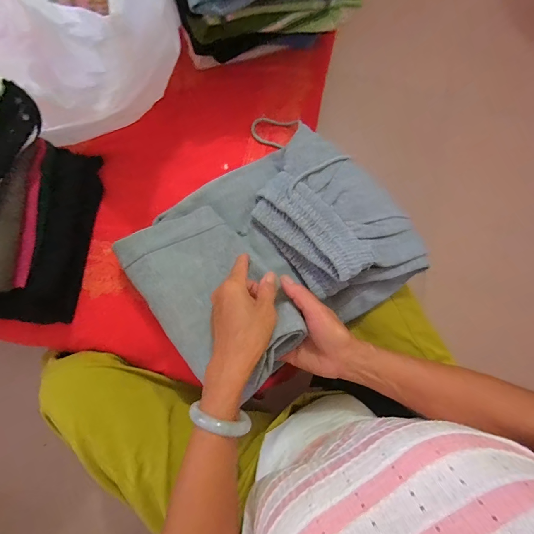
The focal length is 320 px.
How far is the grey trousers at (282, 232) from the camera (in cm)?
40.9
